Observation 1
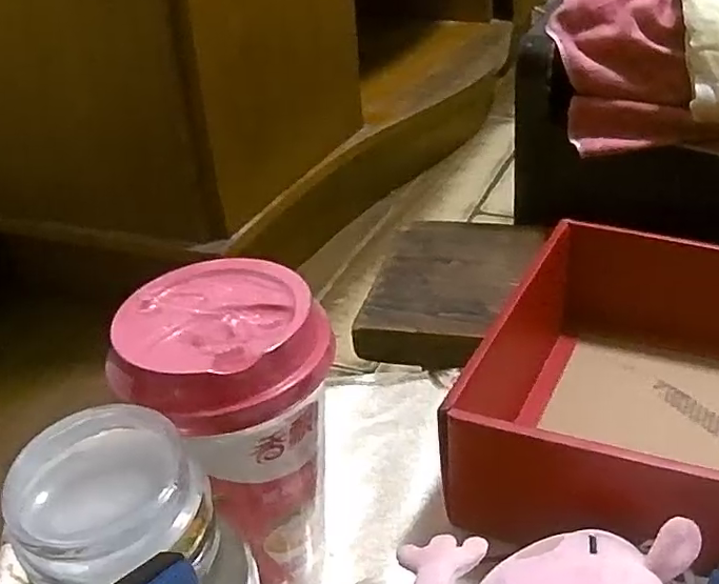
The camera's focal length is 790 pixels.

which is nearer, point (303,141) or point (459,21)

Point (303,141).

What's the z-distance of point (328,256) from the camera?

Approximately 42.4 in.

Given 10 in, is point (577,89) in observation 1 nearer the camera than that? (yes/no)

No.

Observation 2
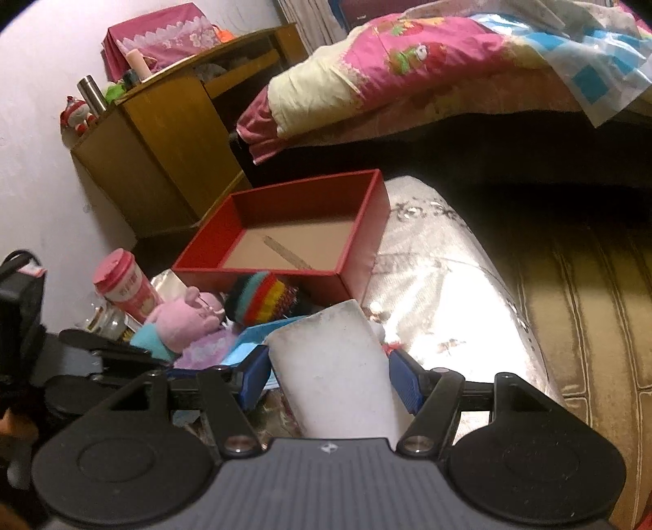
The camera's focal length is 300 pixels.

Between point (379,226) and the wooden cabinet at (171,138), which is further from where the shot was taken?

The wooden cabinet at (171,138).

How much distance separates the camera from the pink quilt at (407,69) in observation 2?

Approximately 15.3 in.

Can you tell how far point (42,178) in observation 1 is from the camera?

Approximately 37.2 in.

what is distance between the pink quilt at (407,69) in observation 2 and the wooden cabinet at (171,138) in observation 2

Approximately 29.5 in.

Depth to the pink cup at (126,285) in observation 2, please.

Approximately 14.5 in.

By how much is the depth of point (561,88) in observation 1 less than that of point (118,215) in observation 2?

19.1 in.

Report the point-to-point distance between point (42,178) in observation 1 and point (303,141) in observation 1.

Approximately 13.3 in.

